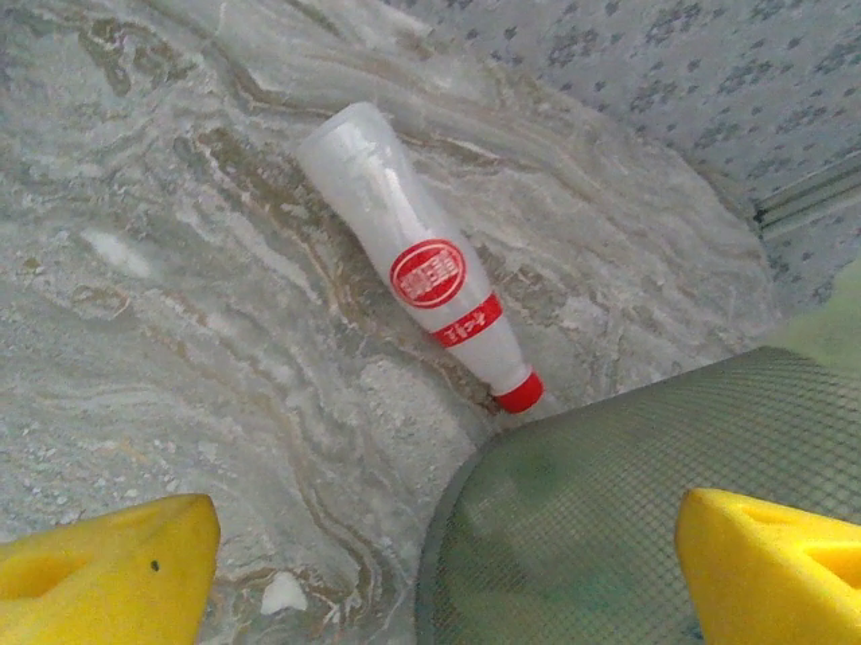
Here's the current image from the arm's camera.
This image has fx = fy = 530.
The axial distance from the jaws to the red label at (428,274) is 20.5 cm.
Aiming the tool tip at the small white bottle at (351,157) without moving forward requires 4.9 cm to the left and 3.1 cm up.
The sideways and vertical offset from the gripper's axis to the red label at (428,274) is 0.8 cm to the left and 3.0 cm down.
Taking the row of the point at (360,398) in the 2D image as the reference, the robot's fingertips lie below it.
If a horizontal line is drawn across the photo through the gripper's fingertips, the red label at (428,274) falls above it.
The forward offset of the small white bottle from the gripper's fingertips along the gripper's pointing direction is 21.9 cm.
